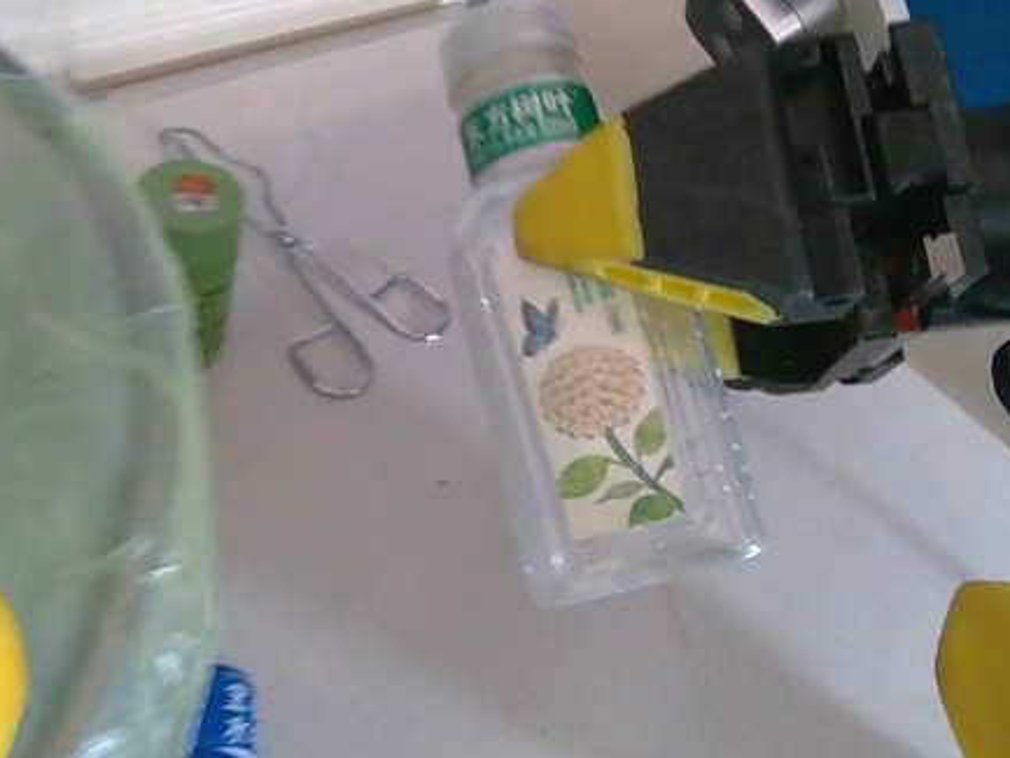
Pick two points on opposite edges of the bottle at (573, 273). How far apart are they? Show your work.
Real span: about 16.0 cm
Opposite edges: (503, 0), (652, 581)
Span in pixels = sqrt((652 - 503)^2 + (581 - 0)^2) = 600 px
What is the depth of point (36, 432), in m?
0.143
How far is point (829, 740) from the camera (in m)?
0.444
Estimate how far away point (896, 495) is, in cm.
56.9
